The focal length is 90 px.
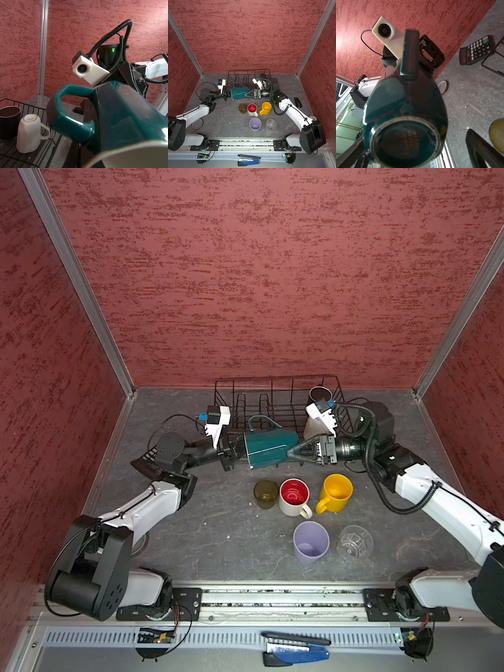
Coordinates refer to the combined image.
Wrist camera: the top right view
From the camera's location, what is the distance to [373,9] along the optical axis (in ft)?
1.70

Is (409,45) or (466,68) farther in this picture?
(466,68)

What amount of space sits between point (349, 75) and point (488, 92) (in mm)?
863

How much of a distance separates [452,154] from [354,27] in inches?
31.36

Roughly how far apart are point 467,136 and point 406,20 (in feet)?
2.09

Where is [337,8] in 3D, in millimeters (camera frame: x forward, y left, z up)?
(499, 452, 388)

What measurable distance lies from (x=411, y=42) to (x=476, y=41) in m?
0.54

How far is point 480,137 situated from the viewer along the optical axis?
0.250ft

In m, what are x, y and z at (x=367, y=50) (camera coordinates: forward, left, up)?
(0.624, 0.352, 0.213)

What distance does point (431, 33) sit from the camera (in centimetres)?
61.8

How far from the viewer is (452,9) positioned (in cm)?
56.5

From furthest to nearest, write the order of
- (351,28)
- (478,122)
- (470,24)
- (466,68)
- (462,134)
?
1. (470,24)
2. (351,28)
3. (466,68)
4. (462,134)
5. (478,122)

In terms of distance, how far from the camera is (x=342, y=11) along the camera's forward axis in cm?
50.6

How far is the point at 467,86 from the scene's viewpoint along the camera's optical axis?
0.45 meters

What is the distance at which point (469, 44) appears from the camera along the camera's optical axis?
555 mm

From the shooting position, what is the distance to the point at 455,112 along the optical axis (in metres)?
0.45

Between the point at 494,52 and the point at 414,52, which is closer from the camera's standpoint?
the point at 414,52

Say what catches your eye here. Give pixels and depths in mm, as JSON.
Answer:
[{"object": "calculator", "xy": [476, 50], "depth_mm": 462}]
